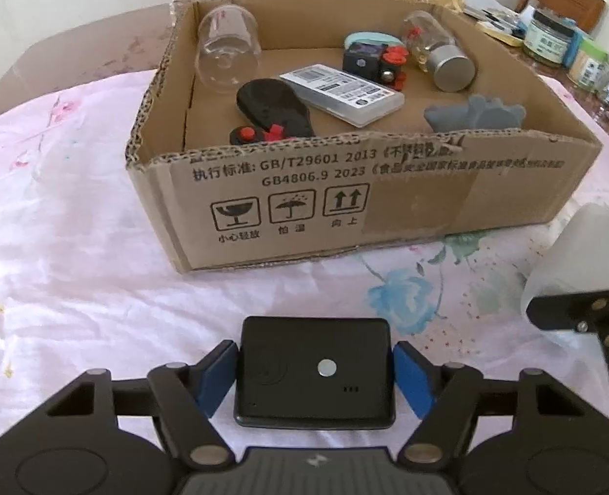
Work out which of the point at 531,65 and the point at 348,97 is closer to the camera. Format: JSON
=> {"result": "point at 348,97"}
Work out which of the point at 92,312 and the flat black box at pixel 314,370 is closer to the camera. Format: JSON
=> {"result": "flat black box at pixel 314,370"}
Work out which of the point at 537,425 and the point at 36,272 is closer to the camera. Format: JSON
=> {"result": "point at 537,425"}
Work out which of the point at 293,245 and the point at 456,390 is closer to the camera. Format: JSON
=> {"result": "point at 456,390"}
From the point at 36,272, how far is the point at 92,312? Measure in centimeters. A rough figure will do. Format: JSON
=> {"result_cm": 6}
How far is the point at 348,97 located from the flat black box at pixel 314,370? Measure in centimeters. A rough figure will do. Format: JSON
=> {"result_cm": 18}
